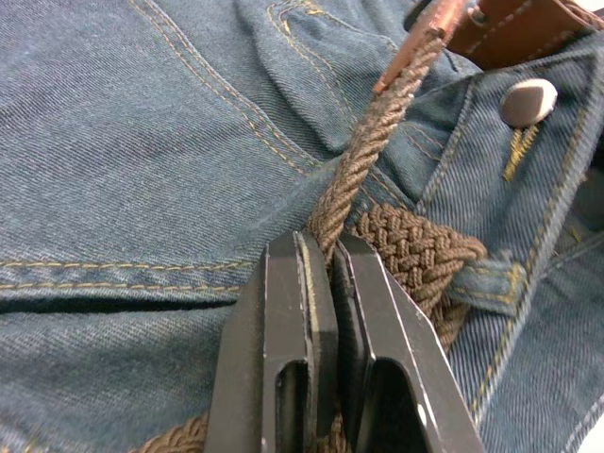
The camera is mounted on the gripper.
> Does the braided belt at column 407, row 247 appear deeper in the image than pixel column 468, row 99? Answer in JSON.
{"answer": false}
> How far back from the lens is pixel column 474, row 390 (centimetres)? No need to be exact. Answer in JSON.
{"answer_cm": 9}
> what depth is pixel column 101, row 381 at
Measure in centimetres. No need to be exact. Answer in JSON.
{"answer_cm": 8}
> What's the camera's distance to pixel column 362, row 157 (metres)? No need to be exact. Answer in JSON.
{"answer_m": 0.09}
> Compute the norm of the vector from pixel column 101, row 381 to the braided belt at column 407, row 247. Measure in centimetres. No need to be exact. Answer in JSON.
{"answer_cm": 7}
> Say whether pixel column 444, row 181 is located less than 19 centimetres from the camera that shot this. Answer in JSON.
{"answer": true}
